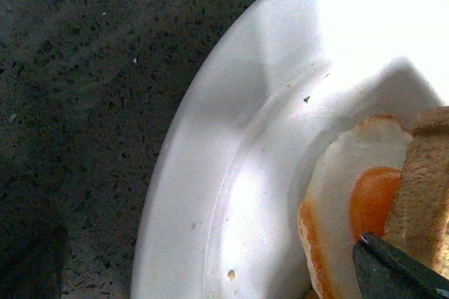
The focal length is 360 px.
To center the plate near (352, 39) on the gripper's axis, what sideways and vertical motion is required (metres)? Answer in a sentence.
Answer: The alignment correction needed for the plate near (352, 39) in the end effector's frame is 0.056 metres to the right and 0.044 metres up.
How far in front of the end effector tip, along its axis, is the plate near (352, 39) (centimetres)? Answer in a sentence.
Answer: To be level with the plate near (352, 39), the gripper must still advance 5.7 centimetres.
